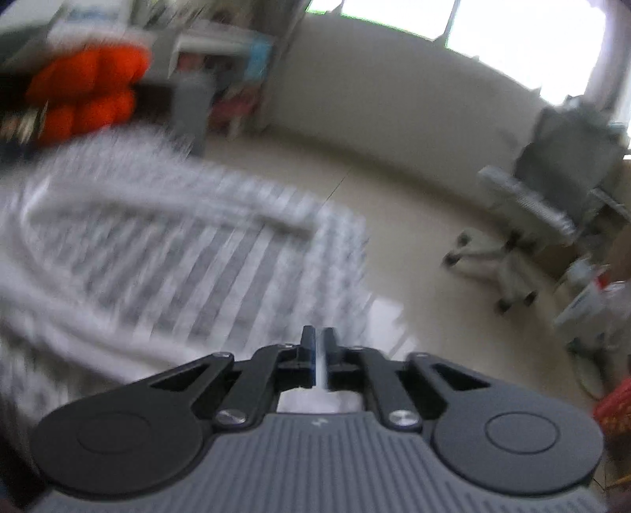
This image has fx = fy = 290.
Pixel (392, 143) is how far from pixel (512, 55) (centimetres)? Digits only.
118.0
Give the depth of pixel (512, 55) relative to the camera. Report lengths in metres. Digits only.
1.294
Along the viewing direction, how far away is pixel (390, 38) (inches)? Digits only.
59.8
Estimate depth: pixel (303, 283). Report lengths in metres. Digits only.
0.314
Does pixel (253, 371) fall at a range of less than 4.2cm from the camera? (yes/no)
No.
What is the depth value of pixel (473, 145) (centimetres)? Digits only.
174.3
